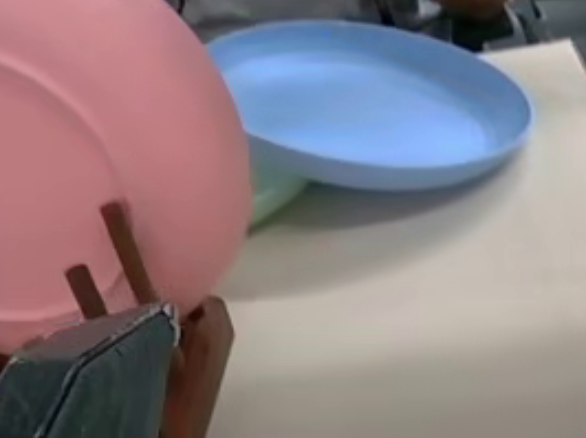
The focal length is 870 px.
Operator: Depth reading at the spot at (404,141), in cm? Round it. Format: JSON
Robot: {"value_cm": 53}
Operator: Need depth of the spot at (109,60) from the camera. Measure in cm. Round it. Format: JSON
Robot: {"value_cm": 31}
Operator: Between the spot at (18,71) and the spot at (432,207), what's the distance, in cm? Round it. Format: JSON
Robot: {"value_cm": 24}
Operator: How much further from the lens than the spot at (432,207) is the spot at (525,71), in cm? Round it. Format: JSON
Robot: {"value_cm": 13}
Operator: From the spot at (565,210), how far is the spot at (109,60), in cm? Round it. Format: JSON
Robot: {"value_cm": 25}
